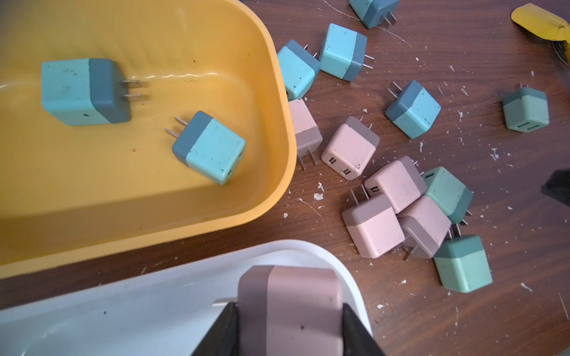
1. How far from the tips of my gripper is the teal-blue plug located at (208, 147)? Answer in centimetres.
12.1 centimetres
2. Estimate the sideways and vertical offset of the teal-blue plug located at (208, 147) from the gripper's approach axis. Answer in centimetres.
left 6.0 centimetres, up 4.7 centimetres
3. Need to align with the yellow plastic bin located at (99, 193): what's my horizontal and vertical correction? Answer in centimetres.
left 14.9 centimetres, up 1.6 centimetres
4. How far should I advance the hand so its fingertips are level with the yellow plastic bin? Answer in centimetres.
8.1 centimetres
